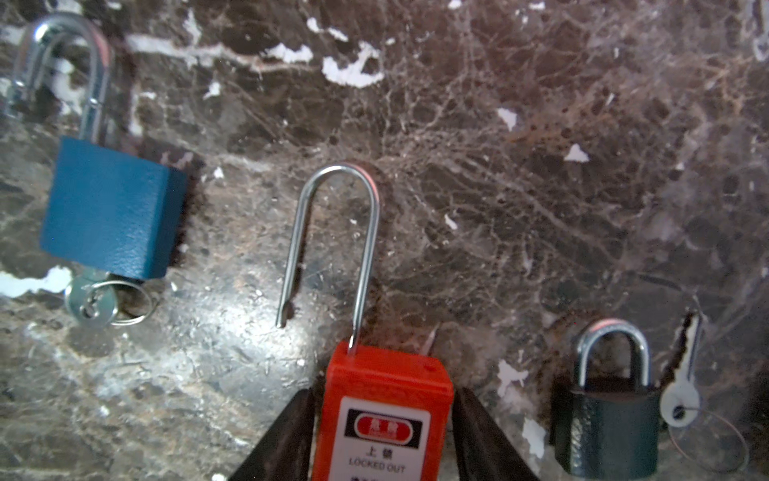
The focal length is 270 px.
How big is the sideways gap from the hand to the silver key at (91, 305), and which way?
left: 0.095 meters

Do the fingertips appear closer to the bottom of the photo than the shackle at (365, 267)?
yes

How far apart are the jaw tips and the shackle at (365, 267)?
approx. 0.045 meters

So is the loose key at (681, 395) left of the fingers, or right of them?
right

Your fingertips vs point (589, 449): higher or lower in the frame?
higher

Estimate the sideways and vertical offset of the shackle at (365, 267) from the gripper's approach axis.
left: 0.004 meters; up: 0.039 meters

